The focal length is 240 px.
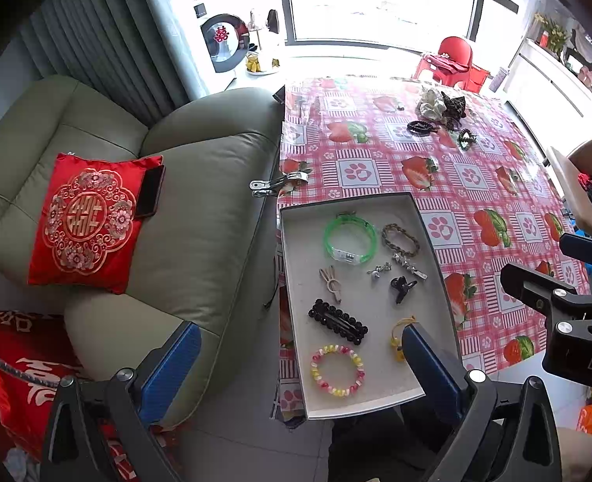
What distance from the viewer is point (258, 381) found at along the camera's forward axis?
769mm

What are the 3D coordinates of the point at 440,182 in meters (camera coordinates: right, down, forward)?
(0.272, -0.113, 0.387)

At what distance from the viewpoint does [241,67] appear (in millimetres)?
1826

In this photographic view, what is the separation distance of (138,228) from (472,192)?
0.772 metres

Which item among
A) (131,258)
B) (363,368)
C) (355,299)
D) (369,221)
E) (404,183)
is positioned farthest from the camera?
(131,258)

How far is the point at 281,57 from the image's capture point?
1737 millimetres

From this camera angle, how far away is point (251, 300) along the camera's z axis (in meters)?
0.580

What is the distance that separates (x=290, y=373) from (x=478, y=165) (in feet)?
1.792

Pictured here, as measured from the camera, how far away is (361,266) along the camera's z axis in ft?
1.084

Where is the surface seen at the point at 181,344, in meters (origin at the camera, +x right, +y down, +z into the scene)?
(-0.050, 0.044, 0.090)

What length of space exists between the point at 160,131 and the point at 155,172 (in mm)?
269

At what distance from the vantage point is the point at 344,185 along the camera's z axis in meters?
0.402

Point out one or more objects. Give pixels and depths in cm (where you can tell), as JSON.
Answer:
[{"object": "dark phone", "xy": [151, 190], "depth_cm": 56.2}, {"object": "red cushion", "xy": [91, 222]}, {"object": "metal clamp", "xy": [278, 183], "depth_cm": 42.4}, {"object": "green bangle", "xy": [350, 237]}, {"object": "coloured bead bracelet", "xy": [337, 370]}, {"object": "braided bracelet", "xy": [401, 239]}]

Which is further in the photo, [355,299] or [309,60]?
[309,60]

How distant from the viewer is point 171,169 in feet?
1.944

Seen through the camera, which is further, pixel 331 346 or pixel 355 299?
pixel 355 299

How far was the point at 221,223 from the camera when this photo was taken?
0.512 metres

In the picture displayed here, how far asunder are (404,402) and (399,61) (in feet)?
7.568
